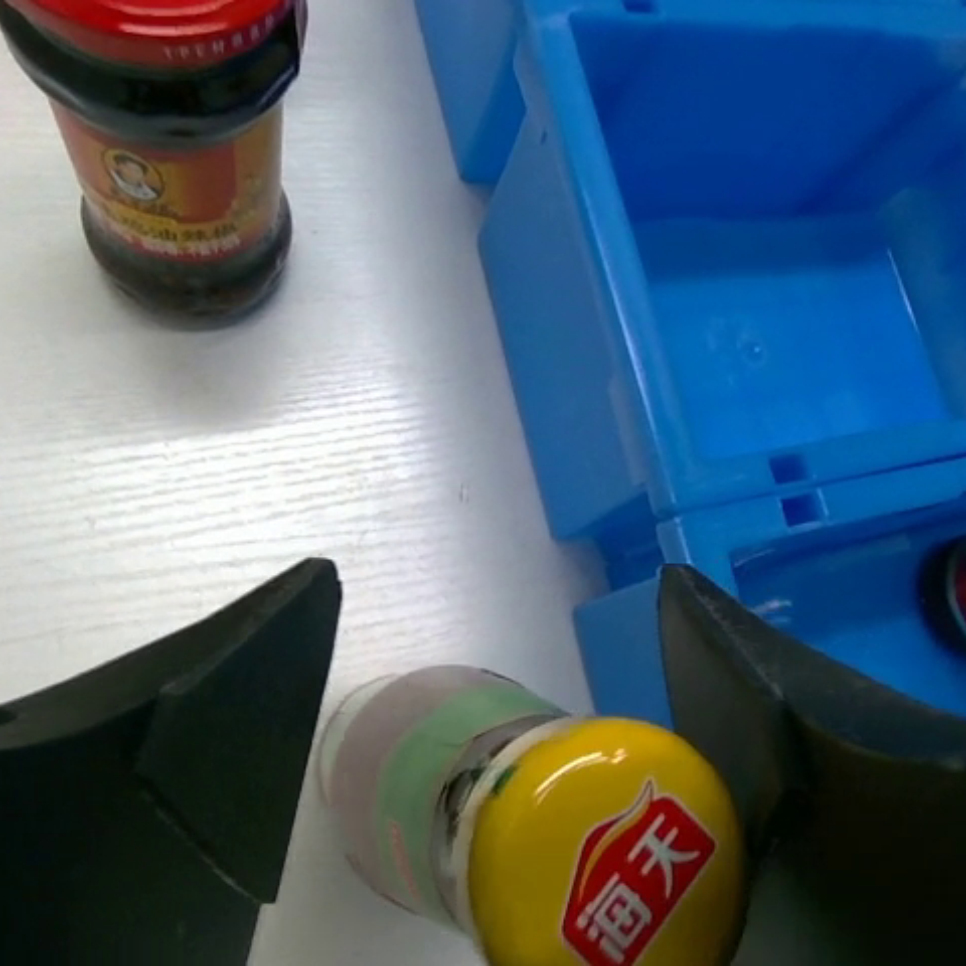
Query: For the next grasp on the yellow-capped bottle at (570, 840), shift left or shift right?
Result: right
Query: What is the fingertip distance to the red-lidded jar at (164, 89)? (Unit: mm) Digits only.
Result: 127
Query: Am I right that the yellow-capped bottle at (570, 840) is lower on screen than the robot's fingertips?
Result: yes
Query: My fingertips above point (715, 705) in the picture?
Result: yes
